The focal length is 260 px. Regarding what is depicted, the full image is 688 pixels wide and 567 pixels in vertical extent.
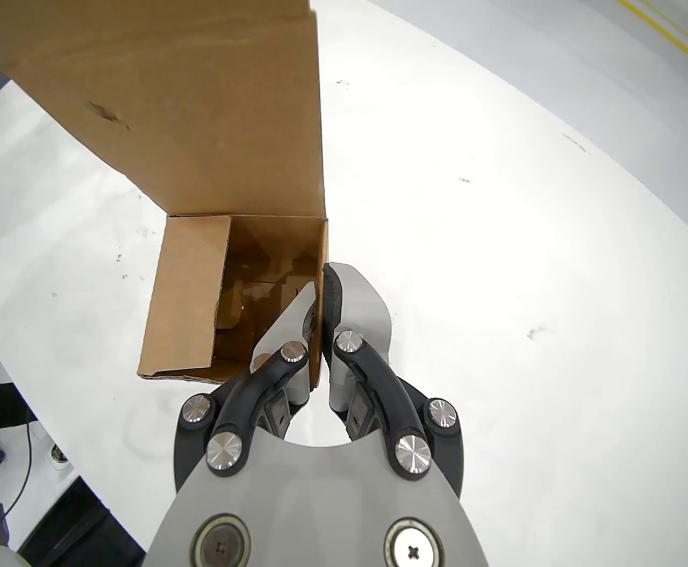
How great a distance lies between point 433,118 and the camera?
0.281m

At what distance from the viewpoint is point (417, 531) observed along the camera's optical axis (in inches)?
1.82

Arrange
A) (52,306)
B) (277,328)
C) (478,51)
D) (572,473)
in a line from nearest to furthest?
(277,328)
(572,473)
(52,306)
(478,51)

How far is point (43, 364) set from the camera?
0.228m

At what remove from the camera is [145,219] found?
0.849 feet

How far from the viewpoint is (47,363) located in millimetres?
229

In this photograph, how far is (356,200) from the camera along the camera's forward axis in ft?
0.859

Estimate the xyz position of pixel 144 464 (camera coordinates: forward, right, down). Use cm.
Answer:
(21.0, -15.4, 15.9)

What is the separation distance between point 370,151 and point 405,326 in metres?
0.187

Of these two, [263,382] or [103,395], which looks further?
[103,395]

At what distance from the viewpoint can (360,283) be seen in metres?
0.104

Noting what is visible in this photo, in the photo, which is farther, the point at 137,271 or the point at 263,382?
the point at 137,271

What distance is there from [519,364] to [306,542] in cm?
25.3

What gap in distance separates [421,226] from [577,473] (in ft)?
0.861

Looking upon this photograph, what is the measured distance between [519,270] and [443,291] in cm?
8.2

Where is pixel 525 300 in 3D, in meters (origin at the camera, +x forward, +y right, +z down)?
(0.236, 0.188, 0.023)

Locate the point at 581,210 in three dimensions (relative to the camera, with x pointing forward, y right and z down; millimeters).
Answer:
(255, 272, -70)

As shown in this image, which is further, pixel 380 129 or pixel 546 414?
pixel 380 129

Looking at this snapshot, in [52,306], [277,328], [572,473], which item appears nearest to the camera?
[277,328]

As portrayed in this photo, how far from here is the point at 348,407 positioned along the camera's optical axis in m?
0.088

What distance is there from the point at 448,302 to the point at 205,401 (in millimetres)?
220

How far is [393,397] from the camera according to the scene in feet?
0.229

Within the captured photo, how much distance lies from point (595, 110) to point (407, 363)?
0.403 metres
